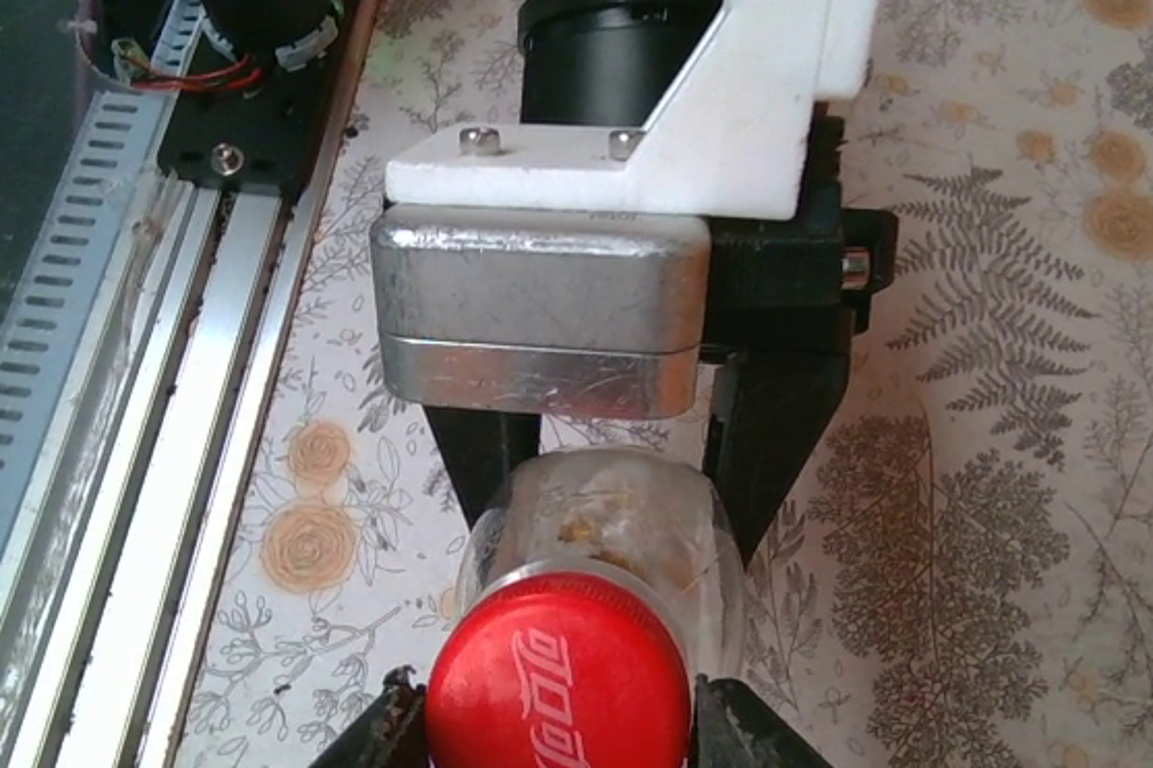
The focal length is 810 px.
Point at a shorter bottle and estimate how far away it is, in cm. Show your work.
Position in the image: (599, 593)
Opposite edges: (463, 614), (692, 679)
Apparent size = √((692 - 463)² + (679 - 614)²) = 238 px
True size ≈ 2.7 cm
Depth = focal length · true size / apparent size = 810 · 2.7 / 238 = 9.2 cm
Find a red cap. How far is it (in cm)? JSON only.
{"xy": [557, 690], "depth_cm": 9.0}
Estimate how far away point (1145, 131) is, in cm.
40.5
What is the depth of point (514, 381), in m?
0.102
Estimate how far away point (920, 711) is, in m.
0.312
